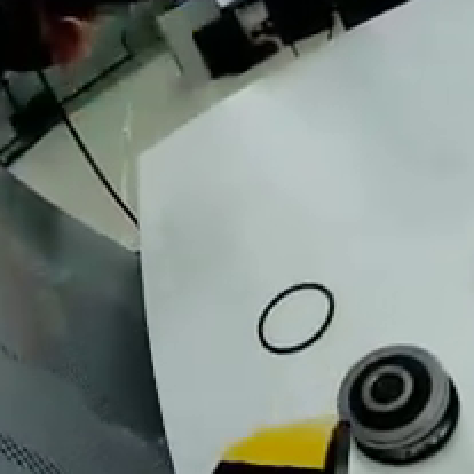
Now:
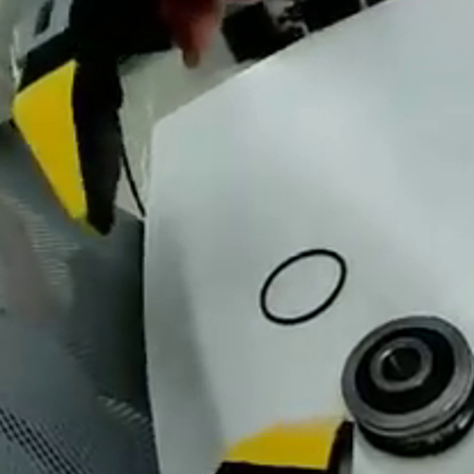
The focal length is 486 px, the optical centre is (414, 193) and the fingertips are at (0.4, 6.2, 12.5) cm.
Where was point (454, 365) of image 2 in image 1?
[431, 386]
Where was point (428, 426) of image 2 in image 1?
[413, 438]
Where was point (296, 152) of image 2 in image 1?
[280, 186]
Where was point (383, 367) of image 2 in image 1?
[371, 391]
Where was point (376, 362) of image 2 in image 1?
[366, 387]
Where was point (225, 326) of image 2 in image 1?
[226, 355]
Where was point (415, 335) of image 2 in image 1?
[398, 362]
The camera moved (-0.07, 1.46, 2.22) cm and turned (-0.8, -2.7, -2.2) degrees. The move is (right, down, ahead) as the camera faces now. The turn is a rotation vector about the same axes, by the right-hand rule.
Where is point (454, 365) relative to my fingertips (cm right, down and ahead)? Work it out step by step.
Match in image 1: (431, 386)
Lens distortion: too large to triangulate
Depth: about 13.1 cm
Right of the camera: about 1.1 cm
Down from the camera: about 4.9 cm
From the fingertips = (right, down, depth) - fingertips = (1.1, 4.9, 13.1) - (0.4, 6.2, 12.5) = (0.7, -1.3, 0.6) cm
Between the fingers? maybe
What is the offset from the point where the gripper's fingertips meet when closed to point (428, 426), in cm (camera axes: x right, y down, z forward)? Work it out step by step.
Match in image 1: (413, 438)
Lens distortion: too large to triangulate
Depth: about 12.2 cm
Right of the camera: about 0.4 cm
Down from the camera: about 6.4 cm
From the fingertips = (right, down, depth) - fingertips = (0.4, 6.4, 12.2) - (0.4, 6.2, 12.5) = (0.0, 0.2, -0.3) cm
Between the fingers? yes
